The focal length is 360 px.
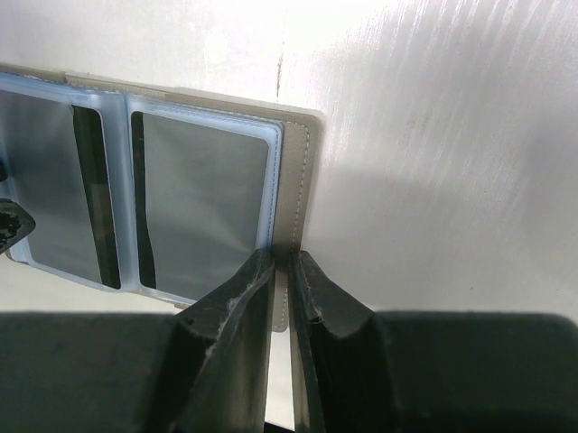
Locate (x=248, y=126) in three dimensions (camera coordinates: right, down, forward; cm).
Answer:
(-1.3, -3.1, 12.6)

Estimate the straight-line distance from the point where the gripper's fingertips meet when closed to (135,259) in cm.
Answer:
6.9

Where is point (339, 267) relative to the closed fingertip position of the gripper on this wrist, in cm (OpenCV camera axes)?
(2.5, 0.4, 0.1)

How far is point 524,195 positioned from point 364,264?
62mm

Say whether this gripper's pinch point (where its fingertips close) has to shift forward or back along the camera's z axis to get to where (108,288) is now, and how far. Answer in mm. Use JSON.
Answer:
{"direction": "forward", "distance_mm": 23}

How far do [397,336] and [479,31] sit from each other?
0.107 meters

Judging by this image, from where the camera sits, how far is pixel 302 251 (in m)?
0.140

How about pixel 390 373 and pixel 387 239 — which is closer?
pixel 390 373

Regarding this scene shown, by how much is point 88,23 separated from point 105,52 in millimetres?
11

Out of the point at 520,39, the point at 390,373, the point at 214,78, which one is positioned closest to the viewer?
the point at 390,373

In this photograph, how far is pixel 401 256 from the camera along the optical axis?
0.141 meters

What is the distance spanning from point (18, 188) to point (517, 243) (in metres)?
0.209

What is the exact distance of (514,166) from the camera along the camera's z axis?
0.118 metres

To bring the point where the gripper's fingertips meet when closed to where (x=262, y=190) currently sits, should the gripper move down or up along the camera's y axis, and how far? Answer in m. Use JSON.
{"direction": "up", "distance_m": 0.027}

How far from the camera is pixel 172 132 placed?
5.20 inches

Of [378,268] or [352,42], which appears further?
[378,268]

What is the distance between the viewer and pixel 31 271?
0.644 ft

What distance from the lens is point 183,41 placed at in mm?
124

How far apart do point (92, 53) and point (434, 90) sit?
0.125m

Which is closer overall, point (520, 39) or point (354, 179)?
point (520, 39)

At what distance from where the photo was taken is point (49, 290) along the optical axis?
20.0 cm

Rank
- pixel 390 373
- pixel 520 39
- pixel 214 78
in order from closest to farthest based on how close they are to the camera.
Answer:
pixel 390 373 → pixel 520 39 → pixel 214 78

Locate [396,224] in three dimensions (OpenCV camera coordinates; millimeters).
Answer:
(42, 4, 136)

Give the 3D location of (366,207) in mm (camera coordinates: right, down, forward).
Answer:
(30, -2, 136)

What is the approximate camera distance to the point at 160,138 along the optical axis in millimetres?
134

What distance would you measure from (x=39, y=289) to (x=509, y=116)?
0.242m

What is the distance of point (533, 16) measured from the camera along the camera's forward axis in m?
0.100
